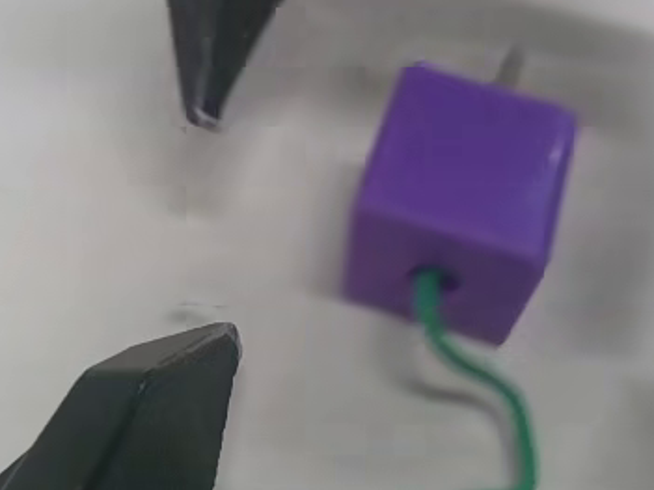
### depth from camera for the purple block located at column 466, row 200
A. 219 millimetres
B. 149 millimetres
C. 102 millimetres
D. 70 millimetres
C. 102 millimetres

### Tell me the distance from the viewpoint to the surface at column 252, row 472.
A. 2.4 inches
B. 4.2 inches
B. 4.2 inches

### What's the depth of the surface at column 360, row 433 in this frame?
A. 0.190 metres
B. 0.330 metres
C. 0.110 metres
C. 0.110 metres

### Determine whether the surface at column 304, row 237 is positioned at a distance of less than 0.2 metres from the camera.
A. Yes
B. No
A. Yes

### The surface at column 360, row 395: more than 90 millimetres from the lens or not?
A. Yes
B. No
A. Yes

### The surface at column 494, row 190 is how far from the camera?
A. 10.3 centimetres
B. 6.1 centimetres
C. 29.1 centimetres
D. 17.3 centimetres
A. 10.3 centimetres

